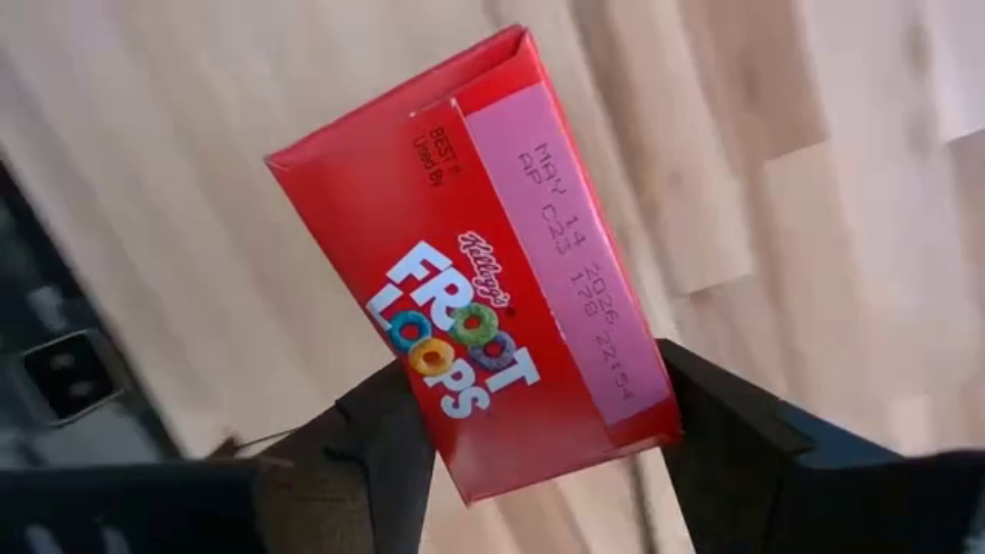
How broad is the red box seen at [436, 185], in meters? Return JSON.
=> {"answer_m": 0.038}
